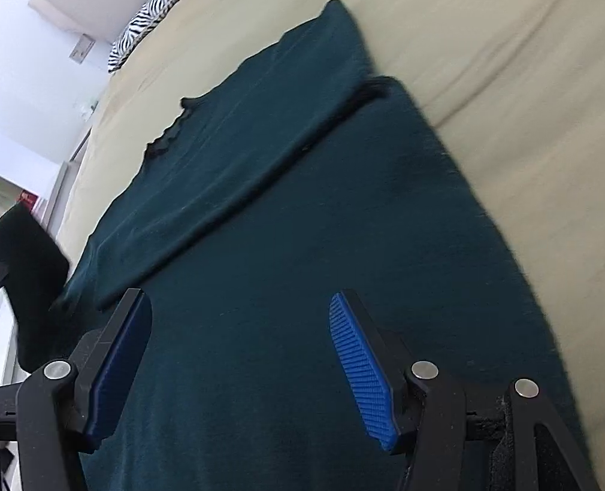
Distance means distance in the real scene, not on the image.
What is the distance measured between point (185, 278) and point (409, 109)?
0.201 m

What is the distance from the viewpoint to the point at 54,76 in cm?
167.5

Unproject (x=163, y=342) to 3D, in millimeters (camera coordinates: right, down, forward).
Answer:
(-103, 76, 261)

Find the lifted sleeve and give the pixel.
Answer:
(29, 261)

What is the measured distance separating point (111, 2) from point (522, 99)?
196.0 cm

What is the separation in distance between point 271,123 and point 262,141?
0.016 meters

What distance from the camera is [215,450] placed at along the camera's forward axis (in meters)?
0.186

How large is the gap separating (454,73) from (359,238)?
10.7 centimetres

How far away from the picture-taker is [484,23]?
0.563 ft

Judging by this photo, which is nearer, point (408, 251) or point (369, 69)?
point (408, 251)

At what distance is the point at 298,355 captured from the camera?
0.593 feet

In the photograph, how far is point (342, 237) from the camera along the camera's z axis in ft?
0.639

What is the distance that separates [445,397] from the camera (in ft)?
0.243

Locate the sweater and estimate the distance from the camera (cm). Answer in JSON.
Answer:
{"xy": [310, 297], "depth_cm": 19.1}

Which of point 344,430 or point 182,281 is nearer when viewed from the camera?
point 344,430

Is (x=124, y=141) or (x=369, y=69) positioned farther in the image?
(x=124, y=141)

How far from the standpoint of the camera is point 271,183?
25.5cm

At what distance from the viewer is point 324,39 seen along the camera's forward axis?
272 mm

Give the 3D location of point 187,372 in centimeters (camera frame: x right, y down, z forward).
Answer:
(-7.4, 8.7, 23.0)
